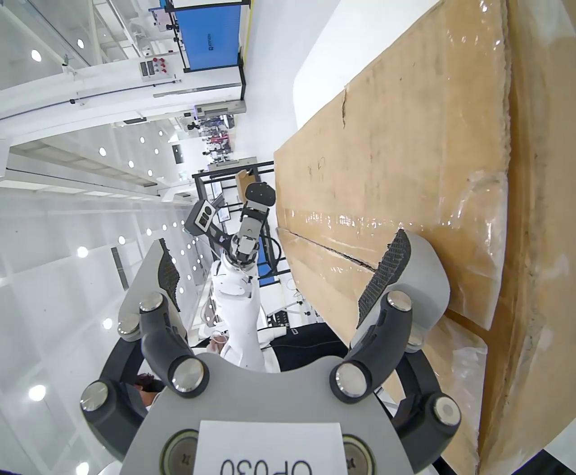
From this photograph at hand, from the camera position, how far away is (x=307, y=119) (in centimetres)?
58.3

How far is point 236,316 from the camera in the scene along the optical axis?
1.754 ft

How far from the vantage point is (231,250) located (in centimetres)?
43.8

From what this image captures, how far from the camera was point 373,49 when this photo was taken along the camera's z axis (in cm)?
28.9

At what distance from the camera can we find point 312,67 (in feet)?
1.538

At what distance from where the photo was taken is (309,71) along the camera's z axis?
1.604 feet
